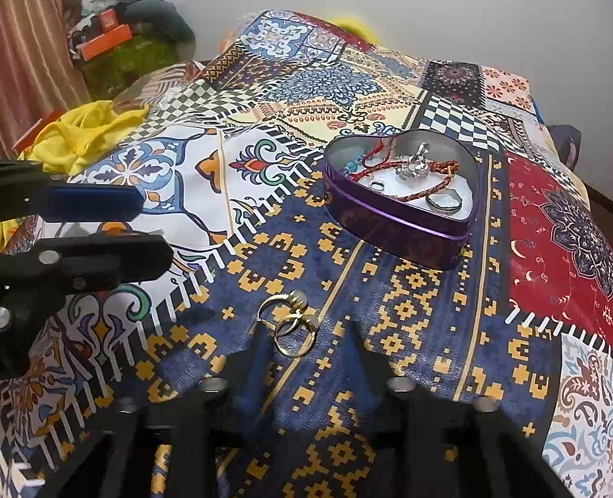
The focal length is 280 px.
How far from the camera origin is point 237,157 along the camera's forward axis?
20.2 cm

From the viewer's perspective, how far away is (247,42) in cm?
46.1

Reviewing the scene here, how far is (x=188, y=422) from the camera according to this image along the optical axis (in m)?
0.058

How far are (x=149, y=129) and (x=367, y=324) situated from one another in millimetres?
426

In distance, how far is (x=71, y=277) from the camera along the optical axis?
6.5 cm

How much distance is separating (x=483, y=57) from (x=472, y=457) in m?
1.455

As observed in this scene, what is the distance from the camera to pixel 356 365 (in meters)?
0.092

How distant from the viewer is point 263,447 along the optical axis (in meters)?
0.088

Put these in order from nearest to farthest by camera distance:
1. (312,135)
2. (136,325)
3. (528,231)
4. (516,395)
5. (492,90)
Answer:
(516,395)
(136,325)
(528,231)
(312,135)
(492,90)

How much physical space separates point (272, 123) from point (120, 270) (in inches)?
7.37

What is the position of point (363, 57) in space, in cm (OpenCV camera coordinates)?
(11.0, -37.0, 45.2)

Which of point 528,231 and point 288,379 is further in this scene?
point 528,231

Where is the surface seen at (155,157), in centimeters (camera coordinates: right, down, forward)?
(-11.1, -6.9, 18.3)

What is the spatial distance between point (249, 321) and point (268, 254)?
4.1 cm

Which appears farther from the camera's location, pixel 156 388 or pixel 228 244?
pixel 228 244

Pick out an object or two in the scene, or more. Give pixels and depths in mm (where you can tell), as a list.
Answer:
- purple tin (403, 219): 134 mm
- gold rings (291, 325)
- bedspread (427, 325): 119 mm

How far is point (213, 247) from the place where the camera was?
0.158 metres

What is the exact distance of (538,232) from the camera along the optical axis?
5.89 inches
